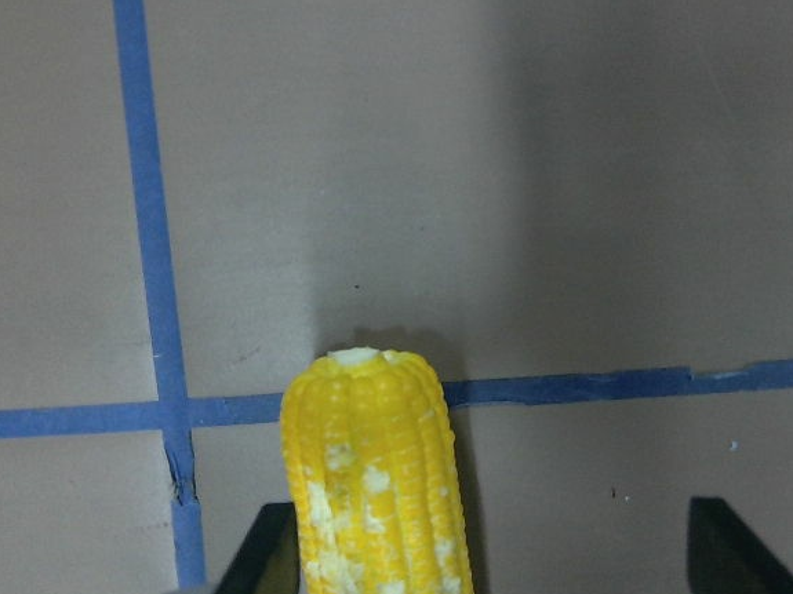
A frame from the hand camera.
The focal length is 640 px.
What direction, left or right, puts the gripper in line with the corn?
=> Left!
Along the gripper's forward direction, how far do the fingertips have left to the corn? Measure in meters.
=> Something like 0.014 m.
